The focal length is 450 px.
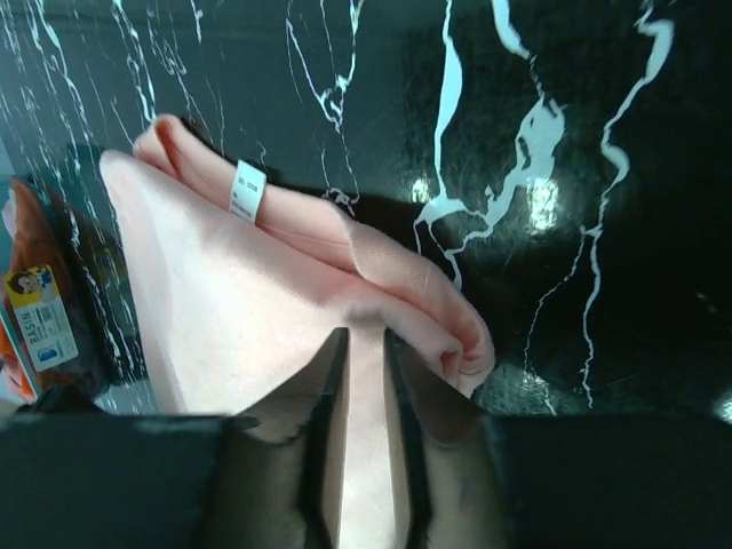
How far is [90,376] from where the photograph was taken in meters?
0.592

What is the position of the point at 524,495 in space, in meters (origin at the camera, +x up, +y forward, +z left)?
(-0.015, 0.031, -0.011)

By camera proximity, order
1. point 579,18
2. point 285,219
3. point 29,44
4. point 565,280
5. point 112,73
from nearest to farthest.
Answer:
point 579,18
point 565,280
point 285,219
point 112,73
point 29,44

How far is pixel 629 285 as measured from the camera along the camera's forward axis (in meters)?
0.103

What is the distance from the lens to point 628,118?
0.092 metres

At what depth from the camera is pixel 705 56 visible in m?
0.081

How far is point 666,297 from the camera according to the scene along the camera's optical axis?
0.098m

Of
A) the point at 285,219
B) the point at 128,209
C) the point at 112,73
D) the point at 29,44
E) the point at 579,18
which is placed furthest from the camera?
the point at 29,44

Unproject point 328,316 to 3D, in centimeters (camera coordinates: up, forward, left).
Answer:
(-1.3, 15.6, 1.5)

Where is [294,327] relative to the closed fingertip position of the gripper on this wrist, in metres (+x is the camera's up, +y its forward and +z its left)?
(0.001, 0.022, 0.027)

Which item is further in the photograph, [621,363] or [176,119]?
[176,119]

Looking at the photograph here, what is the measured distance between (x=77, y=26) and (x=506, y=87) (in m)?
0.305

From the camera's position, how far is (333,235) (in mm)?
165

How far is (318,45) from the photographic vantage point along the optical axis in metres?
0.146

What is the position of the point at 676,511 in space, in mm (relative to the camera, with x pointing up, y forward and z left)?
(-16, 30, -21)

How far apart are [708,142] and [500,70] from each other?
47 mm

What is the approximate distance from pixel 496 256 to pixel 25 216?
0.610 metres

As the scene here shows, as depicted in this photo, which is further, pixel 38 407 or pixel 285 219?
pixel 38 407

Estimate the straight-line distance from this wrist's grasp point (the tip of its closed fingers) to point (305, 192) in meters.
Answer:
0.064

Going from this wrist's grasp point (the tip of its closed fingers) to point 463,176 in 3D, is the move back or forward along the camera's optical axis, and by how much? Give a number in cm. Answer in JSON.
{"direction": "back", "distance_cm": 2.5}

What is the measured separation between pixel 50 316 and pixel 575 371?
1.987ft

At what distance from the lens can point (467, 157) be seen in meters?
0.121

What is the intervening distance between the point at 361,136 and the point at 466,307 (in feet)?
0.211

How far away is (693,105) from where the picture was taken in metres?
0.084

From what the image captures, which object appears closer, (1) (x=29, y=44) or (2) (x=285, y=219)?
(2) (x=285, y=219)

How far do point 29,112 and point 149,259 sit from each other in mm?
337

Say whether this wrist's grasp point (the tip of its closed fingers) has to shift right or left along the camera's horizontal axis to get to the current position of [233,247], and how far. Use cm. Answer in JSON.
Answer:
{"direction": "left", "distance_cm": 5.4}
